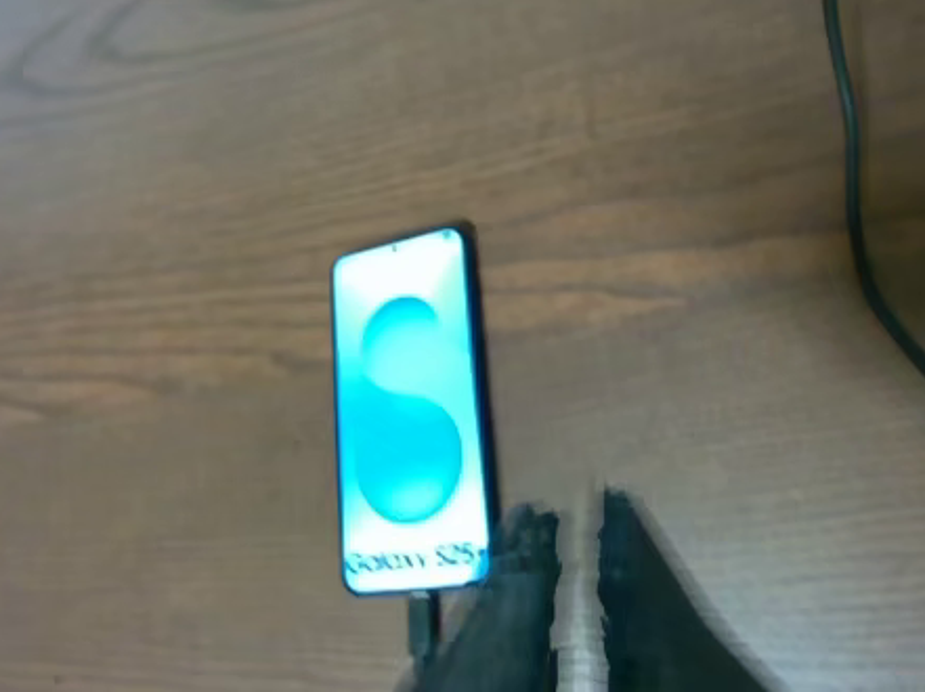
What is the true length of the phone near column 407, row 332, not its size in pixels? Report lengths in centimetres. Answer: 15.8 cm
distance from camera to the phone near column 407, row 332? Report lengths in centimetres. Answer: 31.3 cm
